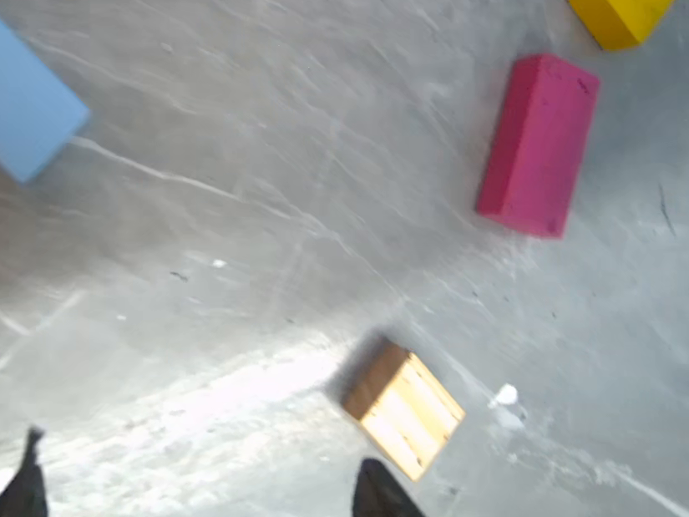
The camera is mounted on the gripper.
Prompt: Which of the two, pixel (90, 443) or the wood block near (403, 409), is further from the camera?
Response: the wood block near (403, 409)

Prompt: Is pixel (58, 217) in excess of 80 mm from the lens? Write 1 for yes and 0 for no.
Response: 1

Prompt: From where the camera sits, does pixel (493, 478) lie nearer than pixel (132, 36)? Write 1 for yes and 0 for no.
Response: 0

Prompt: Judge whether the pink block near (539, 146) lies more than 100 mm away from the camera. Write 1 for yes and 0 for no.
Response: 1

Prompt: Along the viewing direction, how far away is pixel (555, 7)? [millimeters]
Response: about 245 mm

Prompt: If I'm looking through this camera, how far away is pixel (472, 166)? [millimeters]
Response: about 233 mm

